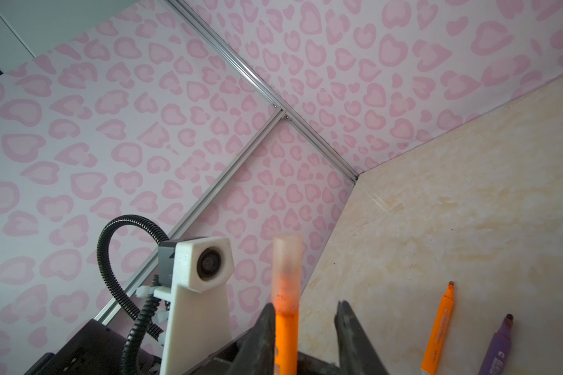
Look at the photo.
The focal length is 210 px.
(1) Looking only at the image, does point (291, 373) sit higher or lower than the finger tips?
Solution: lower
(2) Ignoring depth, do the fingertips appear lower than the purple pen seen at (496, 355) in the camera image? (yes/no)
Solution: no
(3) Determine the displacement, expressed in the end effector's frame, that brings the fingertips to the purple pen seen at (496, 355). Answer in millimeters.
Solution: right 205 millimeters; down 158 millimeters; forward 66 millimeters
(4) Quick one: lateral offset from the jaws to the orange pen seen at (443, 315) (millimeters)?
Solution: right 191 millimeters
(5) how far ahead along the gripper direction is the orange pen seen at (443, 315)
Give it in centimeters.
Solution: 12.6 centimeters
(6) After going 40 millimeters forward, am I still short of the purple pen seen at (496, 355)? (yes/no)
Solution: yes
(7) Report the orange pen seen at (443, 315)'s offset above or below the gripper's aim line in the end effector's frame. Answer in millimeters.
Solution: down 183 millimeters
